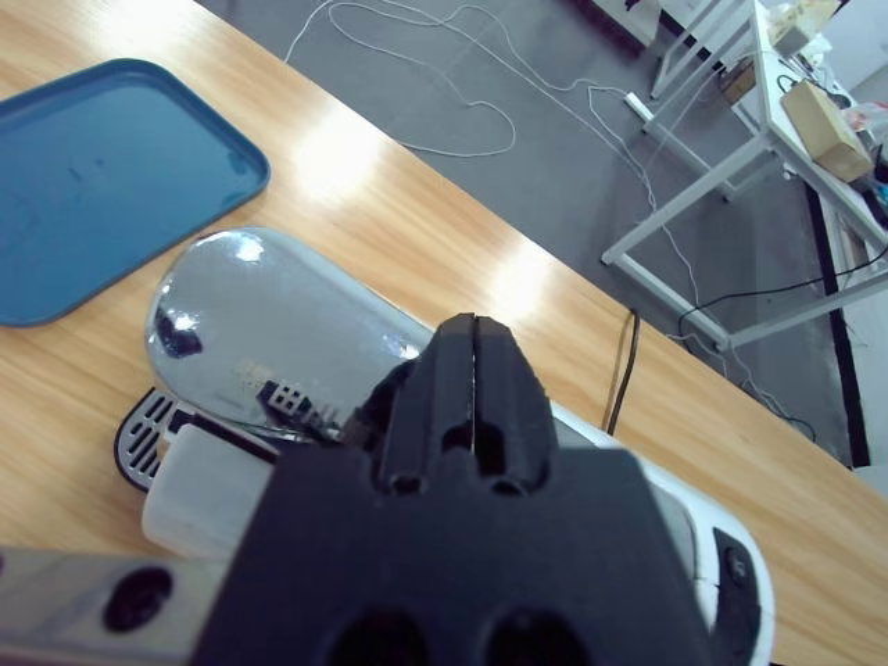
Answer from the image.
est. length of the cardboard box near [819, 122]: 13.1 inches.
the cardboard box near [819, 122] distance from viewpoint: 46.1 inches.
